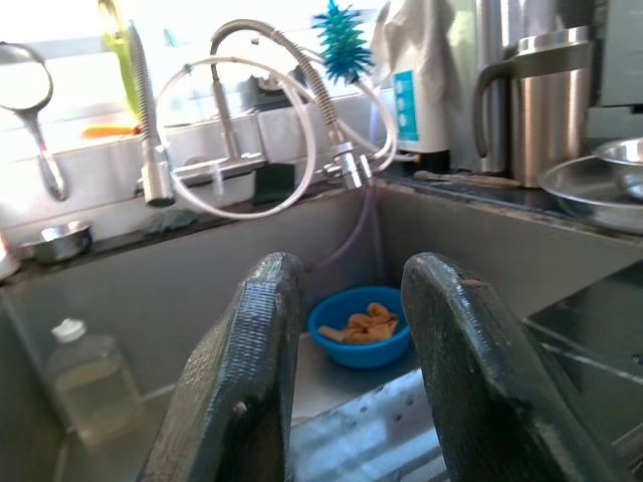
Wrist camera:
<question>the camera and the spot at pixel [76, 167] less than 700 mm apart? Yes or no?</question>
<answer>Yes.</answer>
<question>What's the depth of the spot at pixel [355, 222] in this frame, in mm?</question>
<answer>Close to 648 mm.</answer>
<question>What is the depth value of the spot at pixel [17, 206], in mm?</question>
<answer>Maybe 513 mm.</answer>
